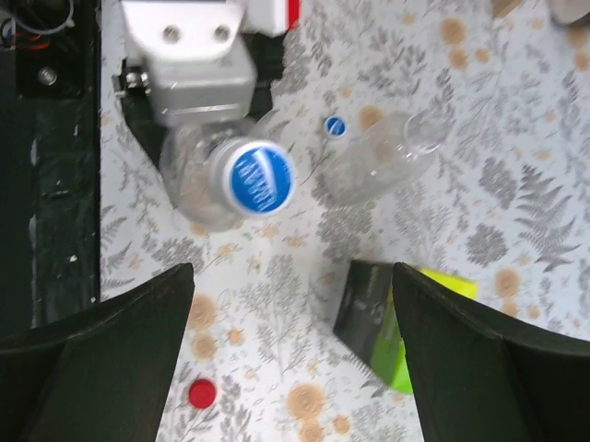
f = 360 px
Prompt: How far away from the fingertips is the small blue cap at column 263, row 174?
Response: 42 mm

Prompt: How far must the jaws travel forward to reach the level of the red cap at column 201, row 391?
Response: 38 mm

Prompt: Tell me the sideways offset of the green Gillette box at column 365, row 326 relative to the end effector.
Response: 70 mm right

Prompt: How far does the green Gillette box lie from the point of view of this shot?
Response: 356 mm

